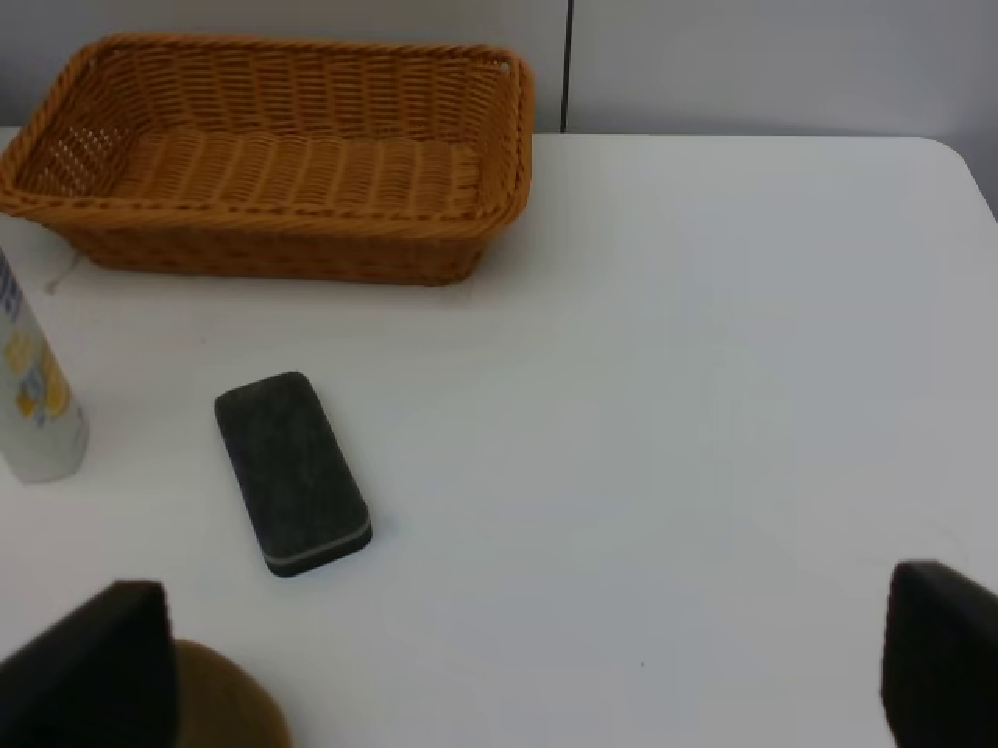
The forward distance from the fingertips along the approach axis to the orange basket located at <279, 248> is 42.4 centimetres.
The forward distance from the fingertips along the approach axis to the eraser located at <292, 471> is 29.8 centimetres.
